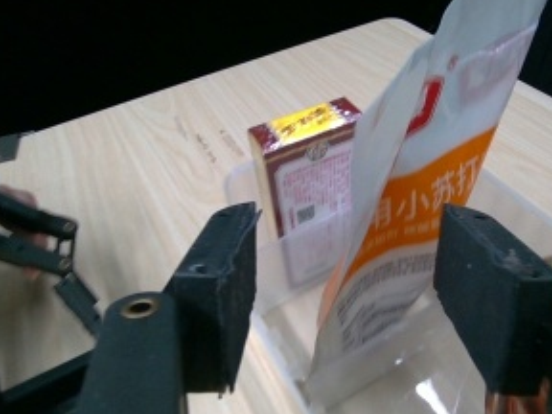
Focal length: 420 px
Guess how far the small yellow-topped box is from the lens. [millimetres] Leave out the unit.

224

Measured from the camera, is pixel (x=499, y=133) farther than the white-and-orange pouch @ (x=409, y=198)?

Yes.

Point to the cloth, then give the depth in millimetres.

Cloth not visible.

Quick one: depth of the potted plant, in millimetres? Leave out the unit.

Not in this picture.

